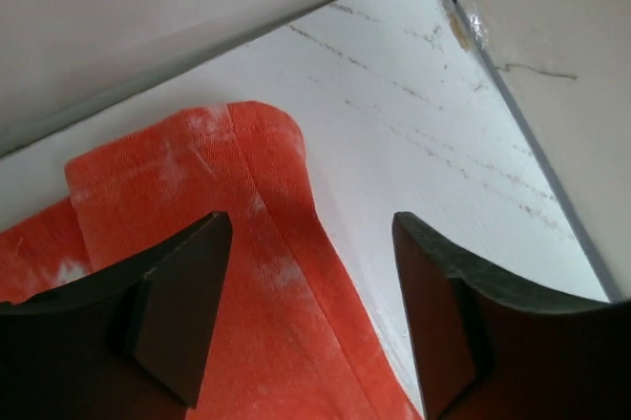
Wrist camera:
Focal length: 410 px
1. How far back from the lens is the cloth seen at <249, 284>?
8.5 inches.
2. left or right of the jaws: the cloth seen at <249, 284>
Left.
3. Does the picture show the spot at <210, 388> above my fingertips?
No.
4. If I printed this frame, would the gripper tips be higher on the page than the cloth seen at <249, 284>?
Yes.
